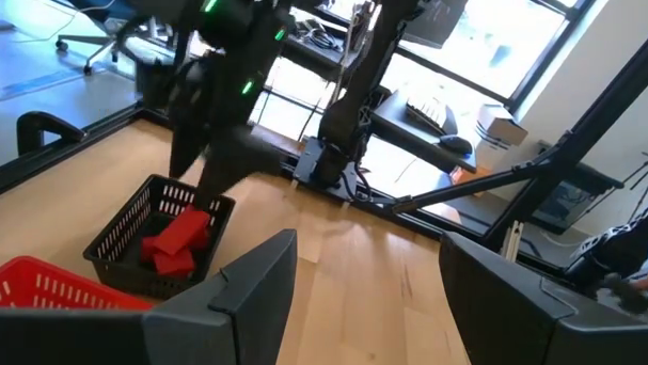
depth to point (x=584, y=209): 293.6cm.
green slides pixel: Not in view.
